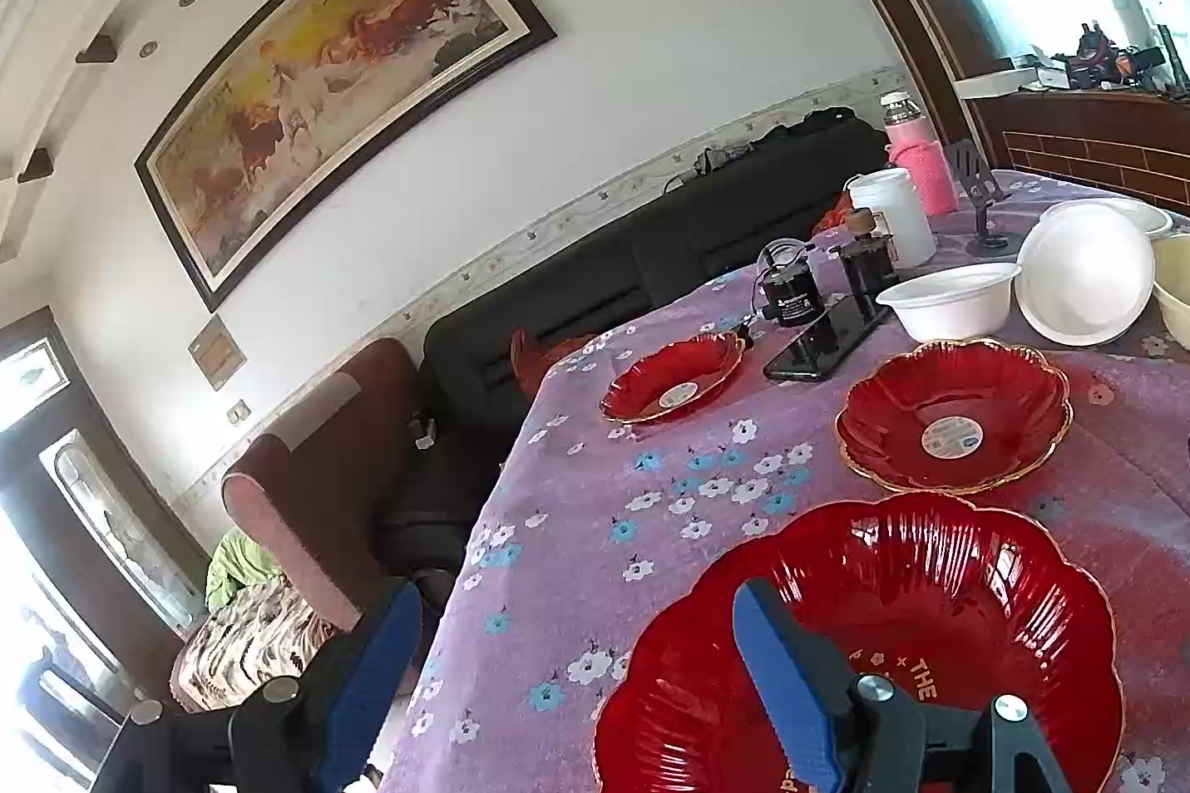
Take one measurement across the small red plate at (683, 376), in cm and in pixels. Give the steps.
Real span ≈ 16.1 cm
Edge pixels: (604, 414), (743, 345)
Span in the image = √((743 − 604)² + (414 − 345)²) = 155 px
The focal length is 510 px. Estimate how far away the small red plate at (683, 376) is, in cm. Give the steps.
Distance from the camera = focal length × real span / span in the image = 510 × 16.1 / 155 = 53.0 cm
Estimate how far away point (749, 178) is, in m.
1.412
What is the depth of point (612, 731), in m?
0.186
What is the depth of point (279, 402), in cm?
214.3
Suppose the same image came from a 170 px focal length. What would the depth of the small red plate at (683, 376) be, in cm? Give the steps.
Distance from the camera = focal length × real span / span in the image = 170 × 16.1 / 155 = 17.7 cm
